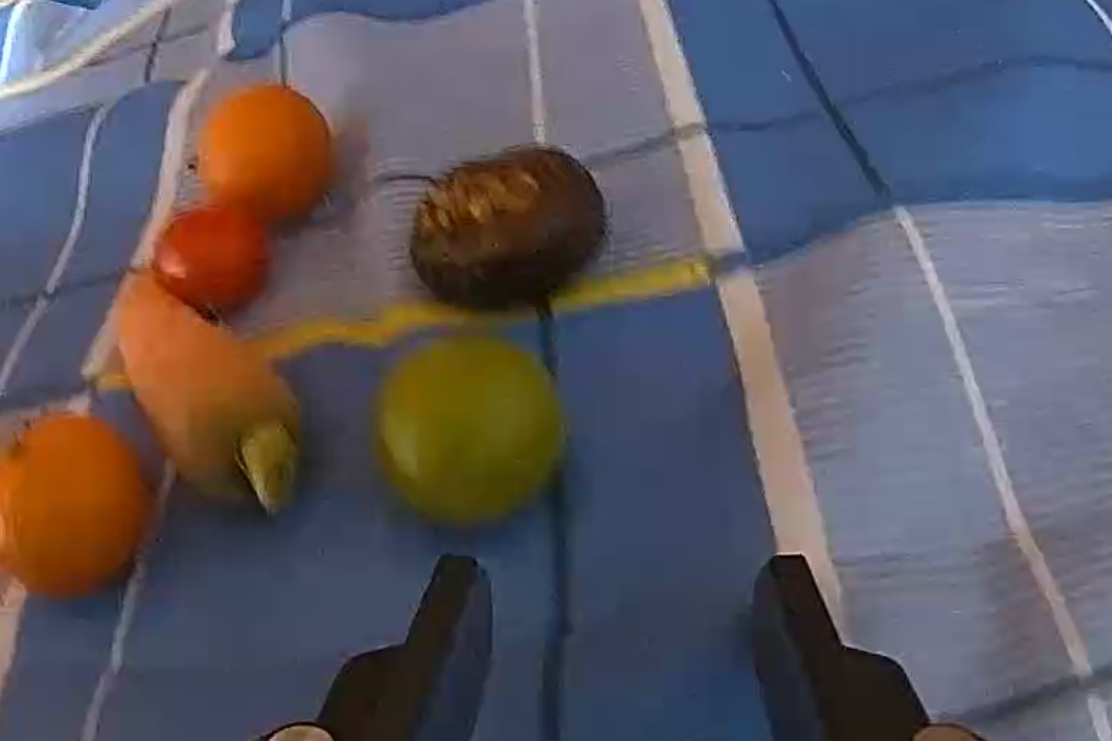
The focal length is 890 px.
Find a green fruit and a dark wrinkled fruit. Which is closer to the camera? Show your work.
Green fruit: at (466, 413), depth ≈ 14.6 cm
Dark wrinkled fruit: at (514, 225), depth ≈ 18.4 cm
Comparison: 14.6 < 18.4
Closer: green fruit
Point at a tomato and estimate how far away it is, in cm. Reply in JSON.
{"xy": [210, 256], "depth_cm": 20.6}
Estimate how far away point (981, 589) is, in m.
0.13
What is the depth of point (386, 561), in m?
0.15
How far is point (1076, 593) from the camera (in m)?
0.12
